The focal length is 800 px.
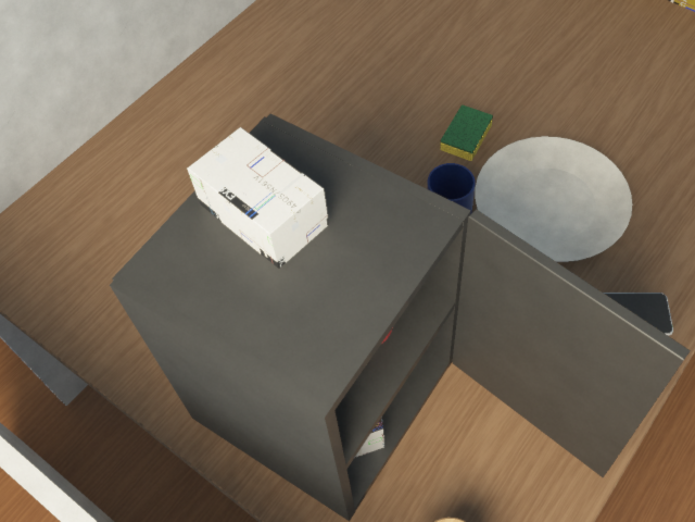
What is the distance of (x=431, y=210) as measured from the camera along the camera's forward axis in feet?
2.916

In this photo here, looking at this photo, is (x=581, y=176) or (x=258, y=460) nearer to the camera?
(x=258, y=460)

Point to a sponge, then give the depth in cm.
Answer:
(466, 133), 141.6 cm

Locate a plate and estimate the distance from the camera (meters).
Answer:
[556,196], 1.359 meters

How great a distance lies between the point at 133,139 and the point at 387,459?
2.529 ft

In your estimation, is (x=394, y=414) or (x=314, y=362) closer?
(x=314, y=362)

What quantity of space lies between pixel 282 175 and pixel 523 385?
467 millimetres

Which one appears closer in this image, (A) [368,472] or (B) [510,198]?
(A) [368,472]

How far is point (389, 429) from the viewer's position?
1.144 metres

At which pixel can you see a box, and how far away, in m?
(260, 196), 0.830 m

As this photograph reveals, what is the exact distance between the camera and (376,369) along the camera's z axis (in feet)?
3.258

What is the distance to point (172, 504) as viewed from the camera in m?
1.739

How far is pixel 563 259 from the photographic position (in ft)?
4.160

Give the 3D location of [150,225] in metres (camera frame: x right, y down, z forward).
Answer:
(-0.338, -0.061, 1.384)

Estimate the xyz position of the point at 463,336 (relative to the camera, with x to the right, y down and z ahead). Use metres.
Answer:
(0.162, 0.106, 1.111)

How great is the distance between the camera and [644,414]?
0.899 m

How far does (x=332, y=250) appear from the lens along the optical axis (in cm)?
86.8

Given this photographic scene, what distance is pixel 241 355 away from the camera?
80.8 centimetres

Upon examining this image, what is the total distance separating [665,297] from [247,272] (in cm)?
71.7

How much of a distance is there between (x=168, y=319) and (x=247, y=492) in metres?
0.395
